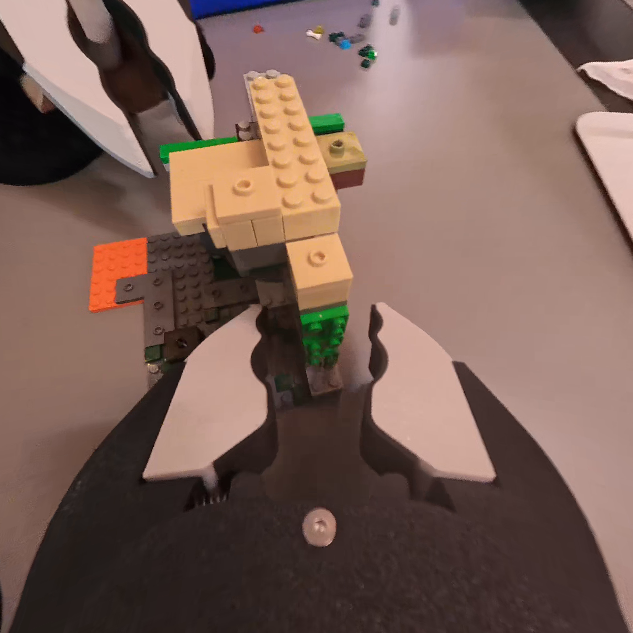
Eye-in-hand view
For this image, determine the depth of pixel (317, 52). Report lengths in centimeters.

30.1 centimeters

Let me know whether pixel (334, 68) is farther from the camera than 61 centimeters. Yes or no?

no

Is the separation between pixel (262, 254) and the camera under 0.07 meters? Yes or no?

no

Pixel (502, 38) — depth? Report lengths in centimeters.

32.0 centimeters

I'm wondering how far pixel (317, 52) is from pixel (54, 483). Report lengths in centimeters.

40.4 centimeters

